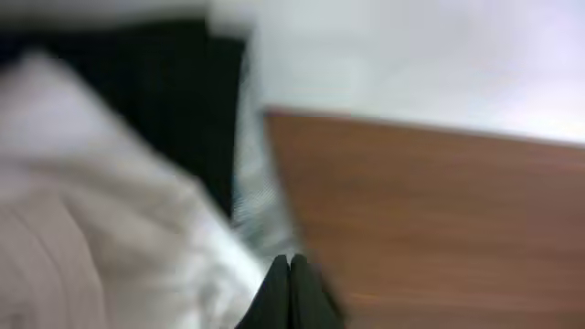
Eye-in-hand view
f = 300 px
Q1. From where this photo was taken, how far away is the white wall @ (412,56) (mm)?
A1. ~222 mm

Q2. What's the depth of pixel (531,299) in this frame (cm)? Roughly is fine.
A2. ~22 cm

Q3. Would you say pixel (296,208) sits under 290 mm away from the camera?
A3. yes

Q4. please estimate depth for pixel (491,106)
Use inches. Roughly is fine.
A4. ~10 in

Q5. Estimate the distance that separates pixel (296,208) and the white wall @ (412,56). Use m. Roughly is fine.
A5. ~0.14 m

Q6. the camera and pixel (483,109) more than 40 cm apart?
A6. no

